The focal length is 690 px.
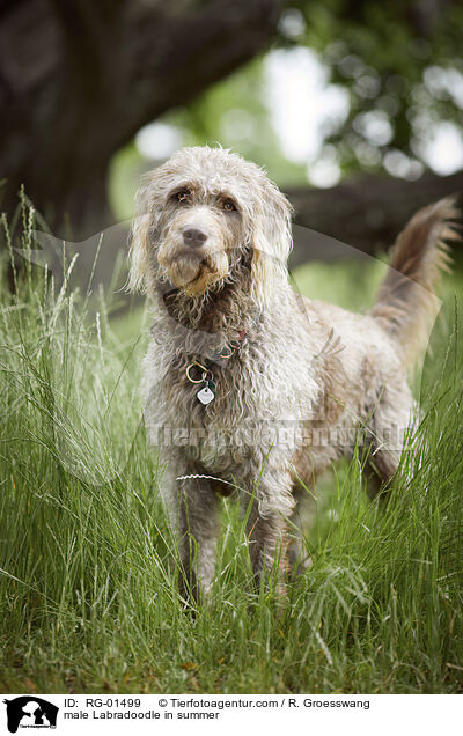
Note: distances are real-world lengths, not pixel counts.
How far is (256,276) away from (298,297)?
280 mm

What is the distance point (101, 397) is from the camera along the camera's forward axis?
300cm

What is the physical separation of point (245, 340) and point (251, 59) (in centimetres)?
549

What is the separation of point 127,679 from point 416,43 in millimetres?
8649

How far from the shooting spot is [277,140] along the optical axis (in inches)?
204

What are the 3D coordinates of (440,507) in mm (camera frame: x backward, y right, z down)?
(-2598, 786, 524)

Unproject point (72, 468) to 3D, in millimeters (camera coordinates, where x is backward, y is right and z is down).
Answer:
(-2662, -613, 386)

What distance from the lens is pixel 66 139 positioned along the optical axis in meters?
6.28

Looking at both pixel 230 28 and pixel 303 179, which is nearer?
pixel 303 179

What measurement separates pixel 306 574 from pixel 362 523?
0.96 ft

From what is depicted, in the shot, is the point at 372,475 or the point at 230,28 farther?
the point at 230,28

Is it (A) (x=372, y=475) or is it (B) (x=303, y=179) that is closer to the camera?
(A) (x=372, y=475)

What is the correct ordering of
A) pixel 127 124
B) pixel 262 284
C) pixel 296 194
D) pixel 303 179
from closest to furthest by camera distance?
pixel 262 284, pixel 296 194, pixel 303 179, pixel 127 124

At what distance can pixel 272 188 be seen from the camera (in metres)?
2.62

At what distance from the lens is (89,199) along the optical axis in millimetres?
4500

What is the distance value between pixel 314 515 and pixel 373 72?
6.00 meters

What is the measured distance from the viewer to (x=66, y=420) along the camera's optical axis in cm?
270

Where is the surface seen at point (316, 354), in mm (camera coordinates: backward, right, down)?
(-2848, 351, -55)

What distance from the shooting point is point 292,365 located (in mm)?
2762

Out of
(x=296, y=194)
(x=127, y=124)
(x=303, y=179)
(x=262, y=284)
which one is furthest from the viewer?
(x=127, y=124)

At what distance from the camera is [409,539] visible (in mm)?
2588

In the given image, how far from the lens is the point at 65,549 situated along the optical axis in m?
2.66

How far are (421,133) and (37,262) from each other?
3.31 metres
